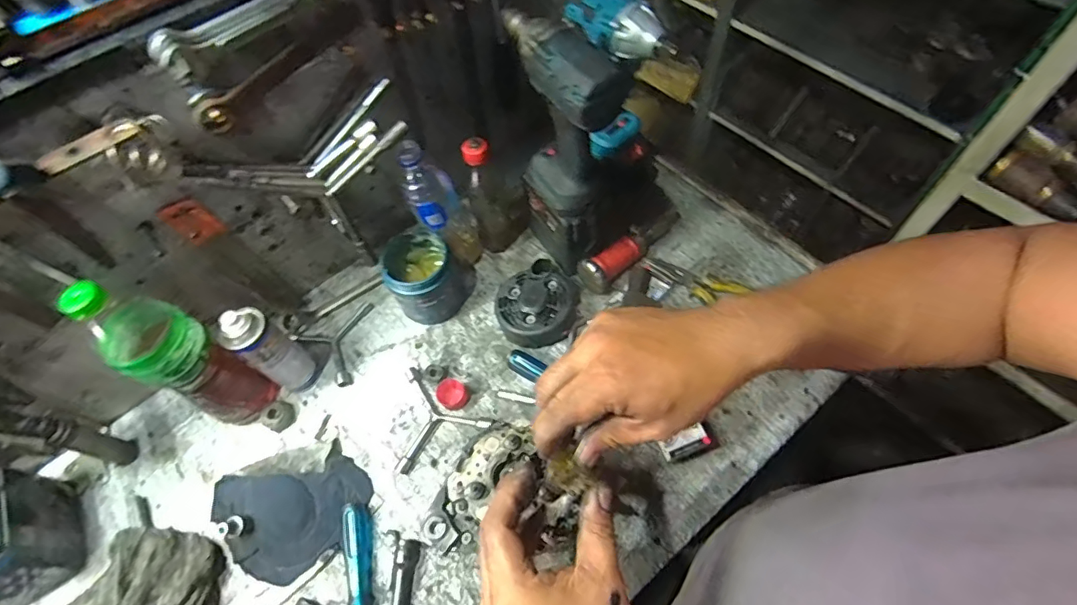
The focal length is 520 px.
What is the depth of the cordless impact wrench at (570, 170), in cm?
61.9
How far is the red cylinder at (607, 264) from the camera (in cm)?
72.7
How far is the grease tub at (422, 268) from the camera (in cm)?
70.1
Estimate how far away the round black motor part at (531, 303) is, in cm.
70.4
